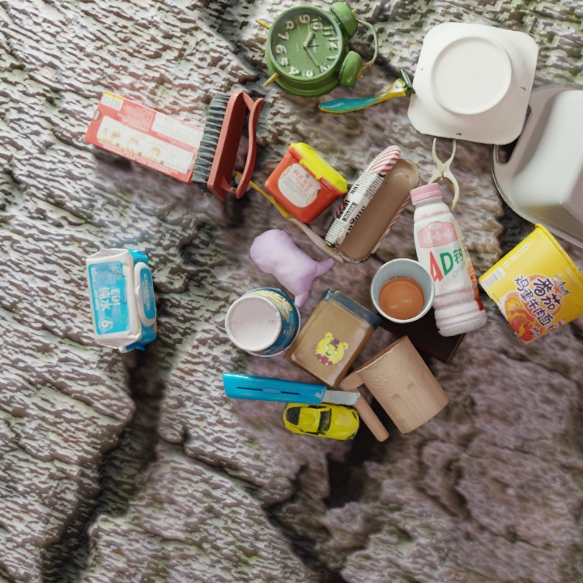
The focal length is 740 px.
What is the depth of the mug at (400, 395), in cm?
99.6
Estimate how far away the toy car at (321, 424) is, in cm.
100.3
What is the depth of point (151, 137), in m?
0.998
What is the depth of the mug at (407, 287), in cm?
95.5
